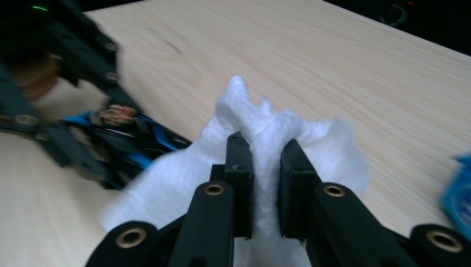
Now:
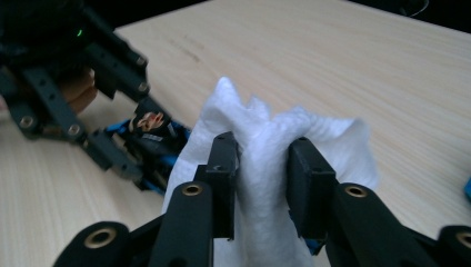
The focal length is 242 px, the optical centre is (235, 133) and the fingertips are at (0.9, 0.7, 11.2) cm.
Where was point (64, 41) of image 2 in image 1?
[21, 17]
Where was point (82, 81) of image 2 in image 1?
[41, 64]
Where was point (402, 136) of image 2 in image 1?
[382, 143]
